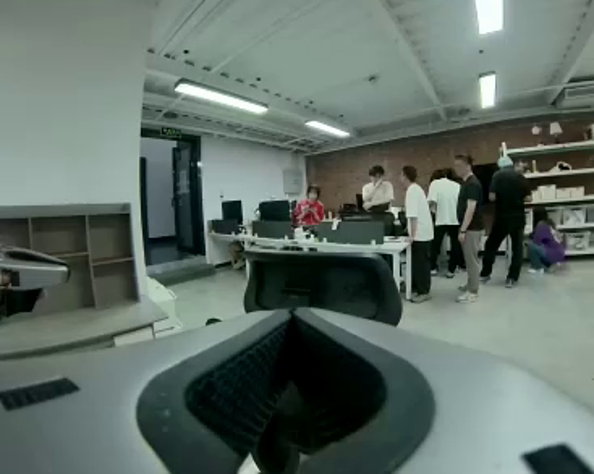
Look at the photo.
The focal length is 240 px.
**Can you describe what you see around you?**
I see a bright indoor room with several people standing near a row of white desks and one person in red behind the desks. A black chair is in front of the desks, white shelves stand at the right, and an open doorway is on the left. Grey and black equipment fills the bottom of my view.

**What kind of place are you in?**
I am in an office-like room with desks, shelves and a pale floor.

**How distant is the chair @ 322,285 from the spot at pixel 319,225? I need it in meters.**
2.49m

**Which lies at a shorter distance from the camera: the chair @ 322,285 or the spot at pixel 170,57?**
the chair @ 322,285

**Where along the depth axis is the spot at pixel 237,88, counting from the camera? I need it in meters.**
2.89m

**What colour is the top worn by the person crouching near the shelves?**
The crouching person is wearing a purple top.

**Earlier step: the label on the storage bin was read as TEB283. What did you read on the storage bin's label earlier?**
The label on the storage bin read TEB283.

